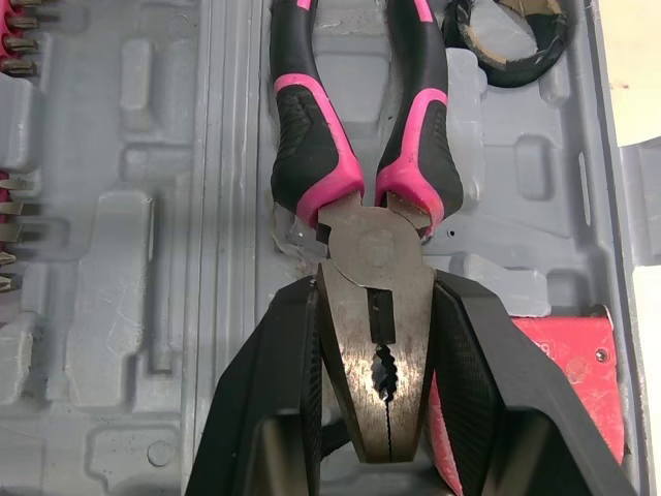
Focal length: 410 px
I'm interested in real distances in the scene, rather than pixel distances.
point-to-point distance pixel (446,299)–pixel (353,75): 10.2 centimetres
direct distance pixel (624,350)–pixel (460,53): 11.2 centimetres
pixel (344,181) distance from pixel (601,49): 12.1 centimetres
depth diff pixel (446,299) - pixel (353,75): -6.9 centimetres
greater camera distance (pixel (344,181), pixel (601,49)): Pixel (601,49)
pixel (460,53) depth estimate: 14.0 centimetres
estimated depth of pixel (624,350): 12.7 centimetres
